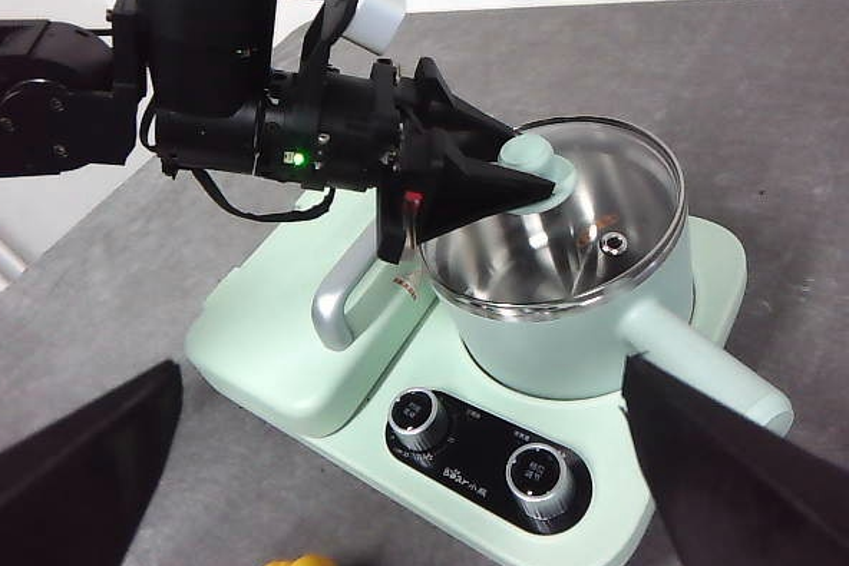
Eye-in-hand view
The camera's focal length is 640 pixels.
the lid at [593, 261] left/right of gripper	Right.
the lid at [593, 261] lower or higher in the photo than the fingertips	Higher.
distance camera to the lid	14in.
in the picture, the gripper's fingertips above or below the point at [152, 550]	Above.
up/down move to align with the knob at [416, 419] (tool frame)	7in down.
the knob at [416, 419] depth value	15in.
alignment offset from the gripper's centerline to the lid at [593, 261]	4in right / 3in down.
